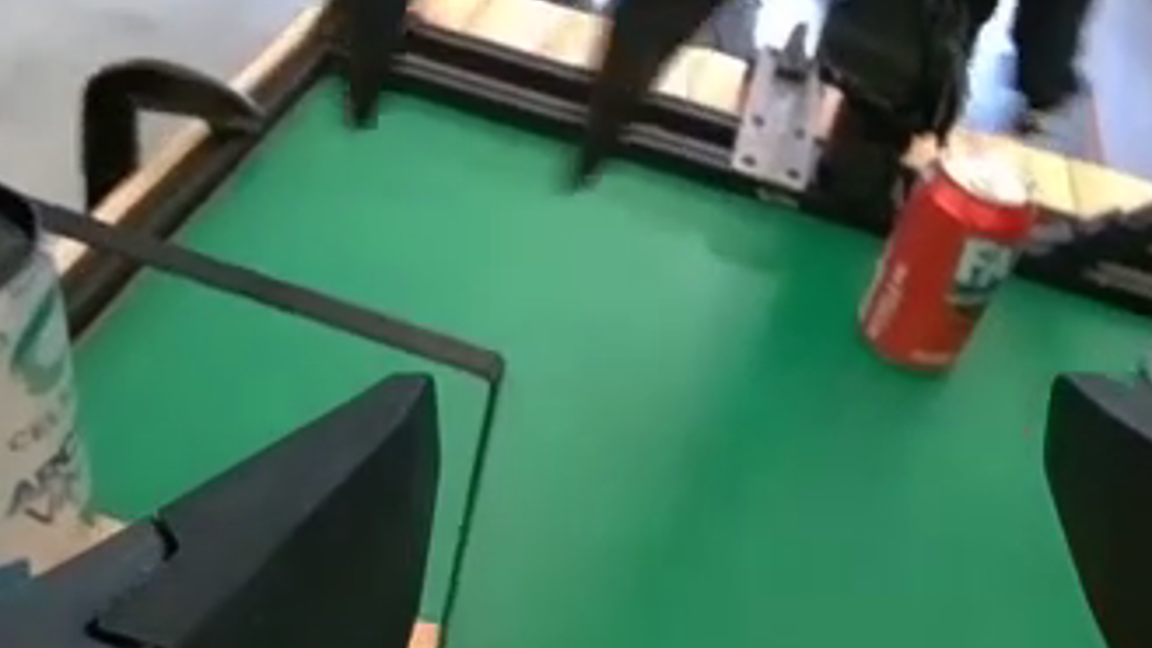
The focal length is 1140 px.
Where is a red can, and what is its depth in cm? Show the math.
Location: (968, 211)
Edge pixels: (886, 358), (1002, 158)
Apparent size = √((1002 − 886)² + (358 − 158)²) = 231 px
Real size ≈ 12.7 cm
Depth = focal length × real size / apparent size = 1140 × 12.7 / 231 = 62.7 cm
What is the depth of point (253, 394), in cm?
53.3
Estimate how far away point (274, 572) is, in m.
0.069
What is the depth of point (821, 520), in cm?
54.9
